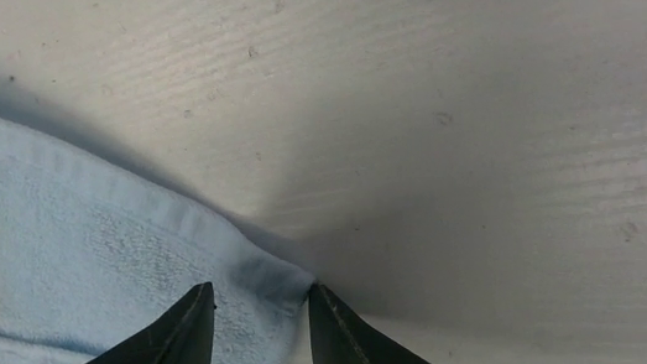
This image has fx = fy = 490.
<question>Is the blue towel near (29,254) right of the gripper or left of it? Answer in a sentence.</question>
<answer>With respect to the fingers, the blue towel near (29,254) is located on the left.</answer>
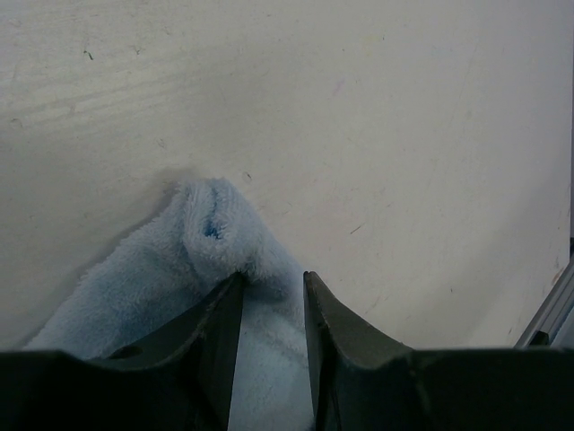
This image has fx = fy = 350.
<question>Is the blue towel near (208,237) right of the gripper or left of it? Answer in a sentence.</question>
<answer>With respect to the fingers, the blue towel near (208,237) is located on the left.</answer>
